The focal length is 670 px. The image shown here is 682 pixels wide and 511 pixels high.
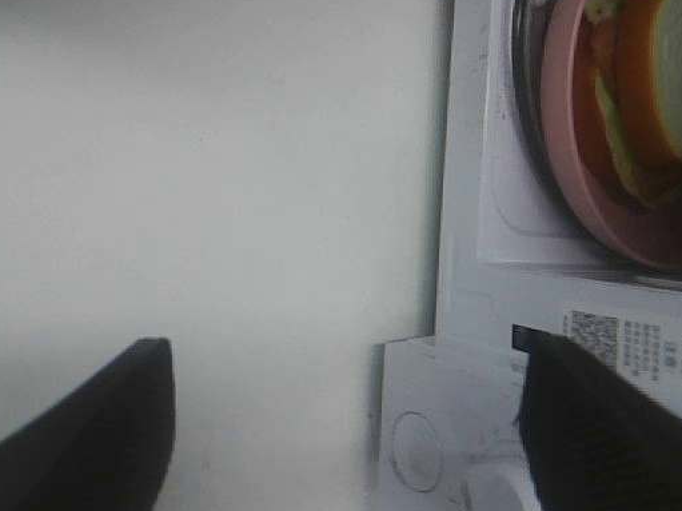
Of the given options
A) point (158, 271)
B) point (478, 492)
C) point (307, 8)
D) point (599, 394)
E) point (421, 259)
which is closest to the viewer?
point (599, 394)

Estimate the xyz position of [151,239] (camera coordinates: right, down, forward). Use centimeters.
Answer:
(-8.4, -0.7, 29.8)

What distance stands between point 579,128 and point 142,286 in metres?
0.240

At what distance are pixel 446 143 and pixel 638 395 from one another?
0.307 m

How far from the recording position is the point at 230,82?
313mm

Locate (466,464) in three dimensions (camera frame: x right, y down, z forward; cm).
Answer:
(5.6, 9.2, 30.3)

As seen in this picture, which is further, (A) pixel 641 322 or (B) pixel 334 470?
(B) pixel 334 470

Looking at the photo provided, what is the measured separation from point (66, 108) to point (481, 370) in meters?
0.208

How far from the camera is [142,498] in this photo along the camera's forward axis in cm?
10.6

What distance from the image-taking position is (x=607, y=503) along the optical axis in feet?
0.304

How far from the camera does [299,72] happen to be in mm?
333

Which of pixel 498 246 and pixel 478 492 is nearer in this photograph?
pixel 478 492

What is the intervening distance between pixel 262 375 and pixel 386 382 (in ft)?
0.215

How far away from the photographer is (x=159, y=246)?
0.300 metres

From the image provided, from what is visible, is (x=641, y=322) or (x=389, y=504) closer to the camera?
(x=641, y=322)

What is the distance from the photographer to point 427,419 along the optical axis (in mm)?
324

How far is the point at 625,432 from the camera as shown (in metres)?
0.087

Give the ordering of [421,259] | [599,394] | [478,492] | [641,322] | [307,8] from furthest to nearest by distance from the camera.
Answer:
[421,259], [307,8], [478,492], [641,322], [599,394]

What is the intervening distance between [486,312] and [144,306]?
15.6 cm

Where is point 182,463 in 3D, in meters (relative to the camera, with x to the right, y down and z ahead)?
(-0.073, 0.095, 0.315)

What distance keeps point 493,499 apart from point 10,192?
22.4 cm

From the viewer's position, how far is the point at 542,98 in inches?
13.73

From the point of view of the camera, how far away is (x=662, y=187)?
1.240 feet
